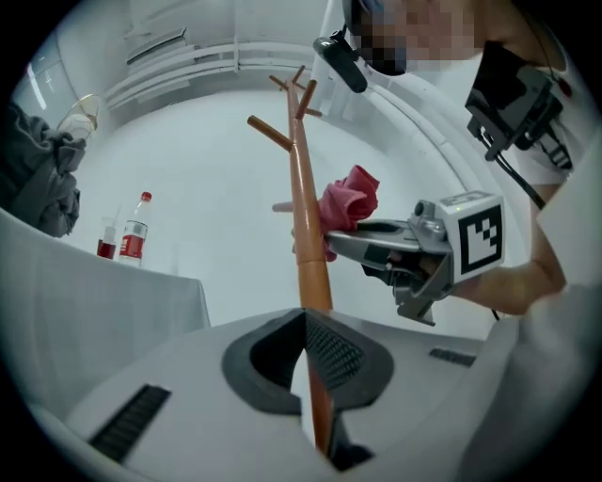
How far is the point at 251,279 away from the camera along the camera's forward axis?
39.5 cm

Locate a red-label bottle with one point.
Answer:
[135, 230]

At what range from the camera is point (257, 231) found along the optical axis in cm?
44.1

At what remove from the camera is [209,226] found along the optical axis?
16.40 inches

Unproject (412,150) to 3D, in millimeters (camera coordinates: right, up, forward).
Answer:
(758, 634, 737)

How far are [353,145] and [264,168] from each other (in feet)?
1.78

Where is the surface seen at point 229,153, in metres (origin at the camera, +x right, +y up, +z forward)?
(-0.324, 0.385, 0.524)

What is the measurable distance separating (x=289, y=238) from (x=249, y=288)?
0.636 ft

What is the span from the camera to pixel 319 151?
62.8 centimetres

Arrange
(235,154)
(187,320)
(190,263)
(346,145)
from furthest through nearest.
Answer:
(346,145), (235,154), (190,263), (187,320)

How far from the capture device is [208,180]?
1.526 ft

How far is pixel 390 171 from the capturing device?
0.67 meters

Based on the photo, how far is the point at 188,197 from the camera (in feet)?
1.41

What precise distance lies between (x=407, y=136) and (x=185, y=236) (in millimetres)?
1337

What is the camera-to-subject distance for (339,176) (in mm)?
588

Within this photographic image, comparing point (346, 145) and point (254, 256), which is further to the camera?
point (346, 145)

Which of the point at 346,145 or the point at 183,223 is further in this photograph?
the point at 346,145

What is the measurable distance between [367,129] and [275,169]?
0.83 m
